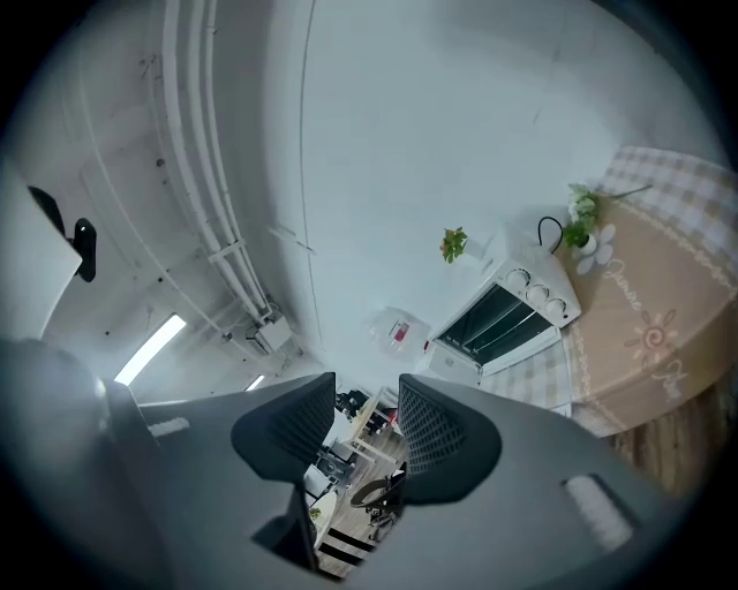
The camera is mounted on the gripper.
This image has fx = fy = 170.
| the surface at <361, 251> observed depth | 1126 millimetres |
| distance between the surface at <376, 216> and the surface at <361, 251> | 288 millimetres |
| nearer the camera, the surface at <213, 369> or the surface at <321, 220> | the surface at <321, 220> |
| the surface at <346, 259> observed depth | 1261 millimetres |
